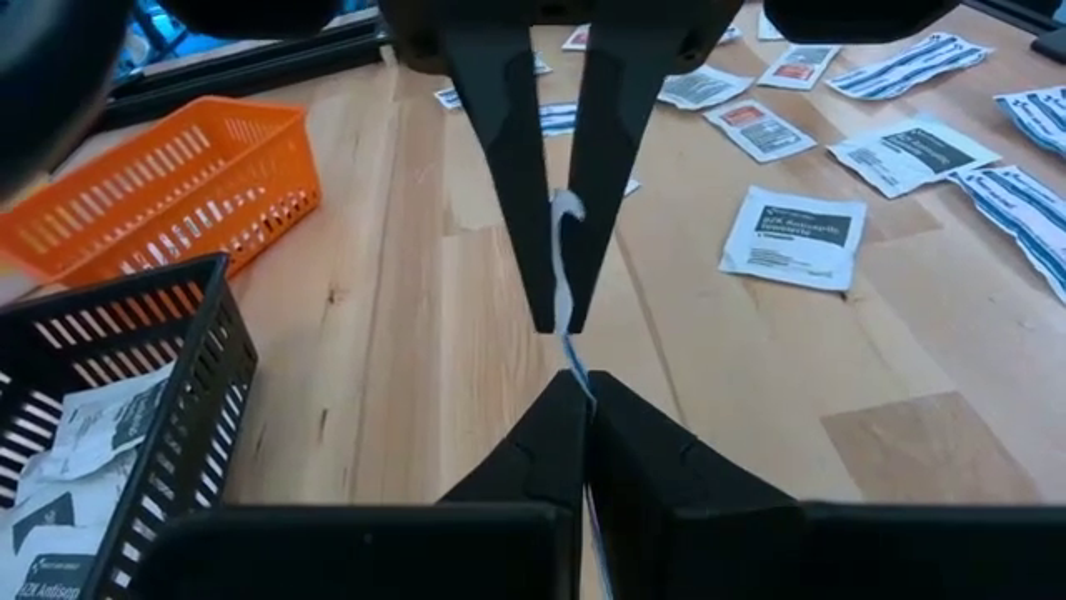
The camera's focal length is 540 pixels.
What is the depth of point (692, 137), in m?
0.314
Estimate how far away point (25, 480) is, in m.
0.212
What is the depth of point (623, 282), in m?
0.243
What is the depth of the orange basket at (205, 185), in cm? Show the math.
True size ≈ 14.1 cm
Edges: (49, 283), (305, 134)
Size in pixels = √((305 − 49)² + (283 − 134)²) = 296 px
Distance = focal length × true size / size in pixels = 540 × 14.1 / 296 = 25.7 cm
